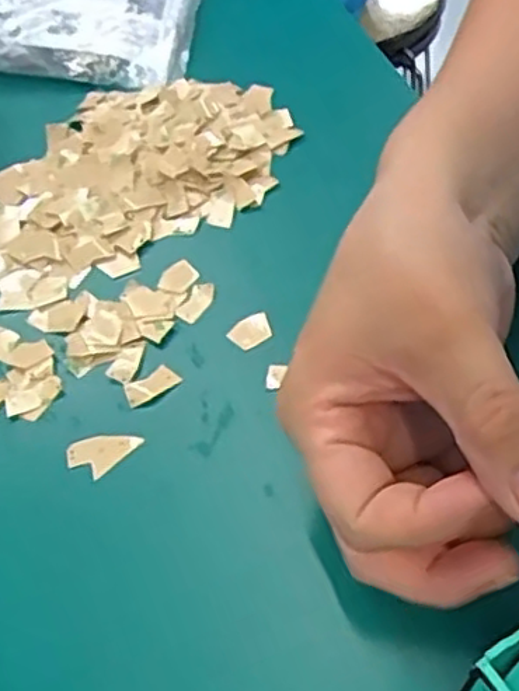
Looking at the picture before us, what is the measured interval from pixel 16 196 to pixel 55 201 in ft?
0.083

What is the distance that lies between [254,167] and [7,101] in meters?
0.153

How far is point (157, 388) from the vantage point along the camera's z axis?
0.318 metres

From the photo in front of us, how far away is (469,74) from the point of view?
297mm

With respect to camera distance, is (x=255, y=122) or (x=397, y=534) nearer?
(x=397, y=534)

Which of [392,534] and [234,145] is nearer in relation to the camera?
[392,534]

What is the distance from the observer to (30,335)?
13.62 inches

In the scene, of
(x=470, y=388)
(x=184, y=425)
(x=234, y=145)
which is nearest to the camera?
(x=470, y=388)

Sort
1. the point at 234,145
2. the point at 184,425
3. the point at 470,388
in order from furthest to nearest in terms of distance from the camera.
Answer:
1. the point at 234,145
2. the point at 184,425
3. the point at 470,388

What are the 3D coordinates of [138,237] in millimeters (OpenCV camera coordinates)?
(-52, -47, 367)

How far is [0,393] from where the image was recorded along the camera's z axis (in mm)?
326

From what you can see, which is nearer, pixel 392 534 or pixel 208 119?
pixel 392 534

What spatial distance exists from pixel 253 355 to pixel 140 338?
4.6 centimetres

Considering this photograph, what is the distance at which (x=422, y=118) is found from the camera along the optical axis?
27.9 centimetres

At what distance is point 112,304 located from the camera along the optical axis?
0.345 meters

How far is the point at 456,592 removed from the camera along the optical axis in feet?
0.745

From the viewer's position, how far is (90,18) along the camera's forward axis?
45.1 cm

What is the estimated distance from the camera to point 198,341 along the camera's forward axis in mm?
331

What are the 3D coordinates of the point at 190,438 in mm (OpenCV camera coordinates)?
(-24, 34, 306)

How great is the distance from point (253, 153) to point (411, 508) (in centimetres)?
22.7

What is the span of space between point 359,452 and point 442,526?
31mm

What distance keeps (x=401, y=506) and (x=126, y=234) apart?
7.86 inches

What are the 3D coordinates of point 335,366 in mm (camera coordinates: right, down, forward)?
(22, 6, 234)
